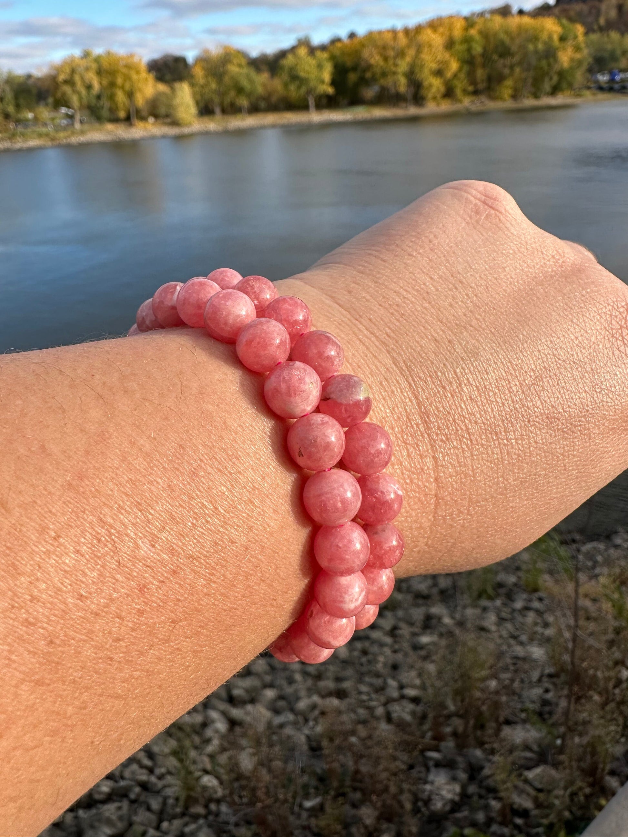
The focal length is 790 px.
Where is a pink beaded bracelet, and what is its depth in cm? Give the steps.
Location: (306, 445)
Opposite edges: (236, 271), (373, 619)
Apparent size = √((373 − 236)² + (619 − 271)²) = 374 px
Physical size ≈ 5.9 cm
Distance = focal length × physical size / apparent size = 790 × 5.9 / 374 = 12.5 cm
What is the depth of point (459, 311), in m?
0.152
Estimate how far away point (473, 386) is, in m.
0.146
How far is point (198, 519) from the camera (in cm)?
11.2
